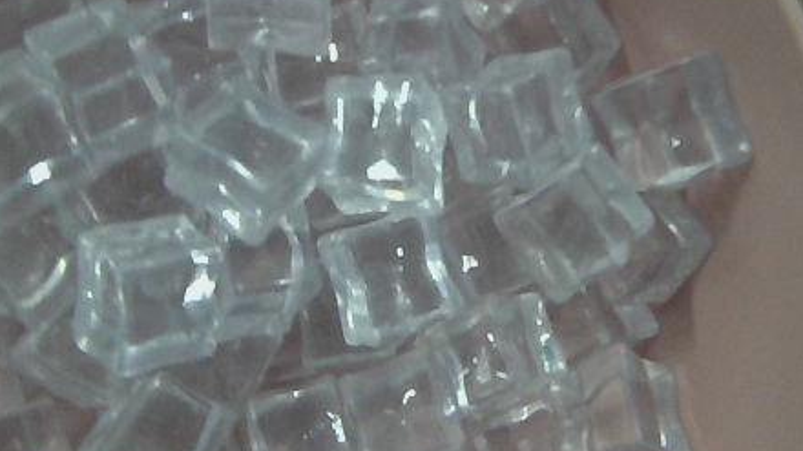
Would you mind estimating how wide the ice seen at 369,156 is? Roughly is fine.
25 millimeters

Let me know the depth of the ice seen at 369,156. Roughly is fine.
184 millimeters

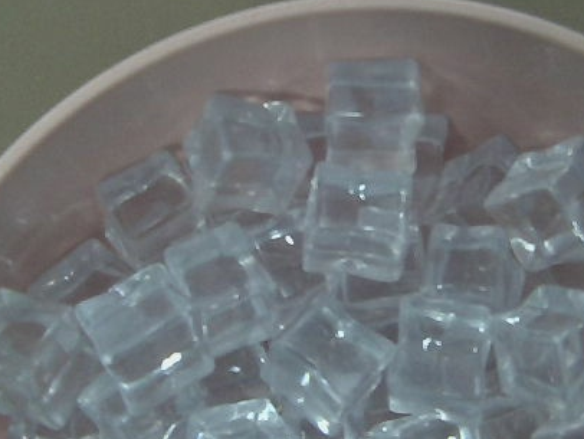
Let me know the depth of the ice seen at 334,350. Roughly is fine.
165 millimeters

